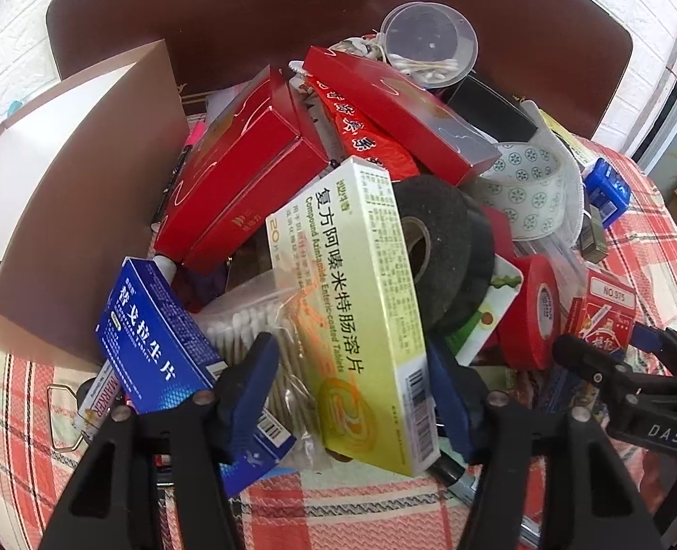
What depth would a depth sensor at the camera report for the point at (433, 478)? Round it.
0.14 metres
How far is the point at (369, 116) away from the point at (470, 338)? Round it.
0.13 metres
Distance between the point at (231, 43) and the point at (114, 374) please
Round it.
0.33 metres
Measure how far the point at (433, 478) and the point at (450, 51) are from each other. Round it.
0.34 metres
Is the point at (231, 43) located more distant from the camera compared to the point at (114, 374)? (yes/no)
yes
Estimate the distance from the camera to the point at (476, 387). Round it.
0.08 metres
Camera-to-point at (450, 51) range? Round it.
0.21 metres
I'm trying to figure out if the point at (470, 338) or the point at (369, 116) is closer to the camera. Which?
the point at (470, 338)
